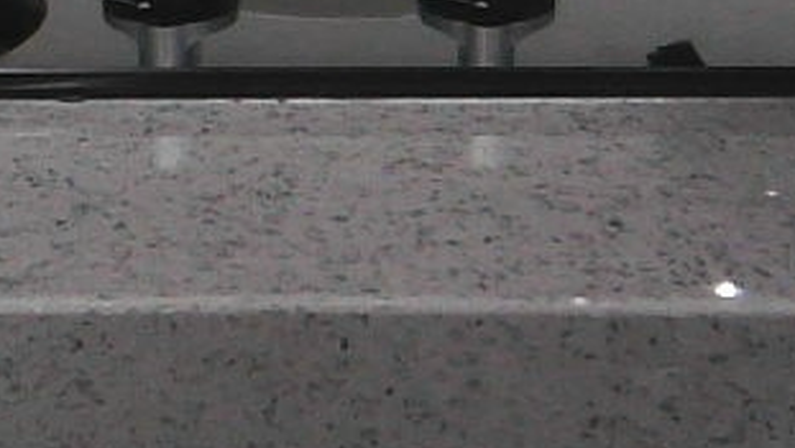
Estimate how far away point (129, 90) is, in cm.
31.2
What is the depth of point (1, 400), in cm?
24.1
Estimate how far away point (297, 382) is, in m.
0.239
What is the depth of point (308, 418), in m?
0.242
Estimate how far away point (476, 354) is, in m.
0.235
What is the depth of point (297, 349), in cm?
23.6
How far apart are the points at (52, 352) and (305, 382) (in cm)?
4.8
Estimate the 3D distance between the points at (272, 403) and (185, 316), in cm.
2.5
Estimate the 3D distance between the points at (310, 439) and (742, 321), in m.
0.084
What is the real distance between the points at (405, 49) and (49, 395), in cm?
63.8
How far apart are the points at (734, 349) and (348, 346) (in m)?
0.072
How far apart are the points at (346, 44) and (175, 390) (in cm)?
63.2
